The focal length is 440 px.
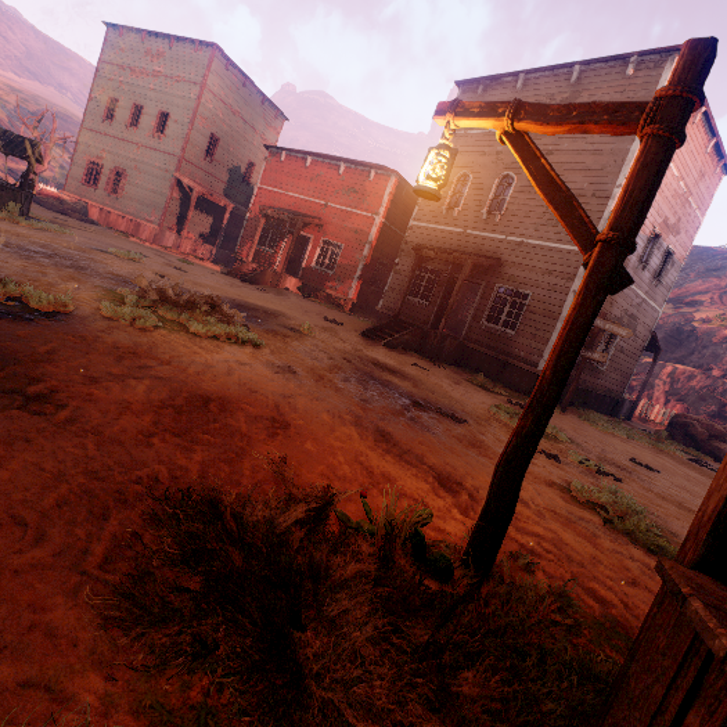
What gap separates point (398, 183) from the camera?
20.7m

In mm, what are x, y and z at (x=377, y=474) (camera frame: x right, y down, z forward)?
(118, 996, 4079)

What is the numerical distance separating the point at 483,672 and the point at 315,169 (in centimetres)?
2321

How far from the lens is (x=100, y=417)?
10.3 ft

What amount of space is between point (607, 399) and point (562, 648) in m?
19.2

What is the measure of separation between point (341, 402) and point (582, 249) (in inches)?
152

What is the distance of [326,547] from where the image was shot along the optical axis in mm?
2016

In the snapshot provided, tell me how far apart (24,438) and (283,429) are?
2.10 metres

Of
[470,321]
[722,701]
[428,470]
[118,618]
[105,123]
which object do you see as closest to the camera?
[722,701]

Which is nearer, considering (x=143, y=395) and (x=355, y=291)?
(x=143, y=395)

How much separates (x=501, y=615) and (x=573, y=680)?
0.40 metres

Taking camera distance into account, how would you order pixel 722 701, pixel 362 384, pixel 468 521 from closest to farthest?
1. pixel 722 701
2. pixel 468 521
3. pixel 362 384

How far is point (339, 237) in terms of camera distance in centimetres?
2134

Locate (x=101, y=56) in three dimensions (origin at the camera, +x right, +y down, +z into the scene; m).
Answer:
(-15.63, -18.36, 24.99)

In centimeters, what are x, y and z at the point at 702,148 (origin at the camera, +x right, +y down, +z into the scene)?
(1236, -788, 1635)

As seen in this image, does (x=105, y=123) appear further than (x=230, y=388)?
Yes

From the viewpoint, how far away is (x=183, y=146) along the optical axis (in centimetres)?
2347

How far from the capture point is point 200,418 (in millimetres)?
3783

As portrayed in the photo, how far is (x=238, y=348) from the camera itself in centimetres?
685

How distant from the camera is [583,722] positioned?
207 cm

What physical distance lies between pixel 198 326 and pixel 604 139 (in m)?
14.2

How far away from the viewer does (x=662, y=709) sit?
1411 millimetres

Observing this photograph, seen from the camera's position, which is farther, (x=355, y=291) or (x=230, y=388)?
(x=355, y=291)
